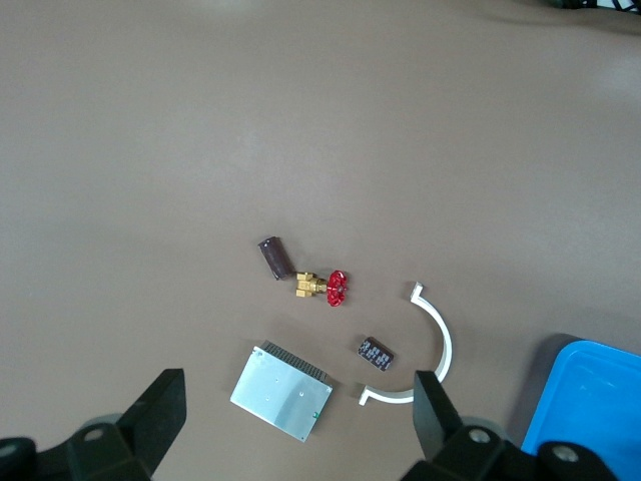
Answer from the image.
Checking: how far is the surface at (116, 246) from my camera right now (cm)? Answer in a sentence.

That's 63.7 cm.

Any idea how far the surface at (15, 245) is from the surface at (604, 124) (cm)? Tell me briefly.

Roughly 93.6 cm.

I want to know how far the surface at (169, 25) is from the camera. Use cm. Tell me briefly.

Roughly 59.6 cm from the viewpoint.

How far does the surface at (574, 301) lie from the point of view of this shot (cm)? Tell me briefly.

53.7 cm or so.

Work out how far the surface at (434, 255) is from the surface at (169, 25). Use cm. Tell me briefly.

53.4 cm

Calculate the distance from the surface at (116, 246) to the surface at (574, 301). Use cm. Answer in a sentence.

They're about 70.3 cm apart.

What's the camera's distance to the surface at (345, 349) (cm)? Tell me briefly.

59.2 cm, roughly.

